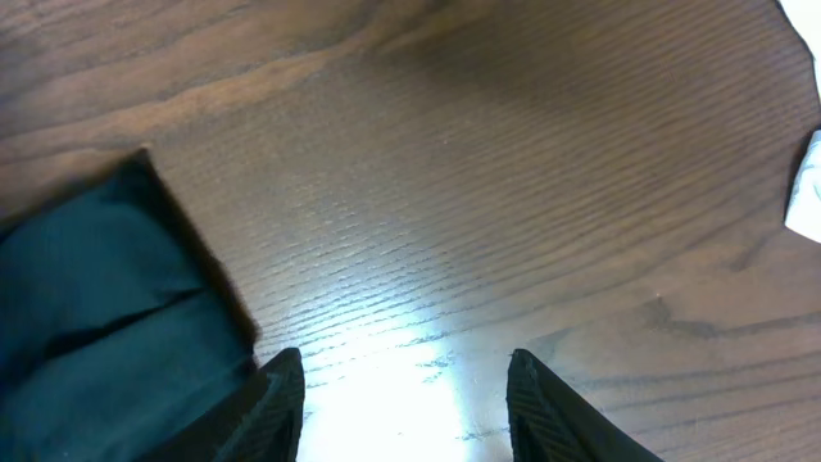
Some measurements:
Question: Along the gripper's pointing direction, how far is the fingertip plane from the black fabric at [126, 348], in cm?
Answer: Around 11.8 cm forward.

Question: Can you tell me the distance from the gripper's fingers to the white garment at [802, 199], in cm?
Answer: It's 25.3 cm.

Question: For the next grasp on the black fabric at [126, 348], shift left or shift right?
Answer: I'd say left.

